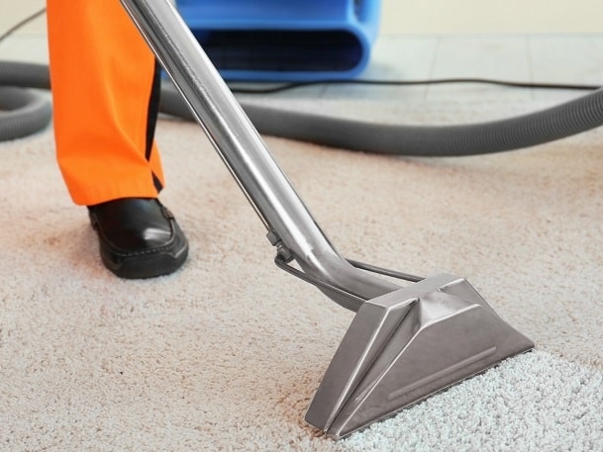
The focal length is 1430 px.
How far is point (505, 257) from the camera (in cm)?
199.8
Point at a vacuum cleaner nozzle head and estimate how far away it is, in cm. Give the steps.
Position in the image: (410, 352)
Edges: (305, 415), (491, 309)
Size in pixels = √((491 - 305)² + (415 - 309)²) = 214 px
Actual size ≈ 24.5 cm
Distance from the camera = focal length · actual size / size in pixels = 1430 · 24.5 / 214 = 163.7 cm
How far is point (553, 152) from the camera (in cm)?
239.0
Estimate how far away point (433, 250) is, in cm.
203.2
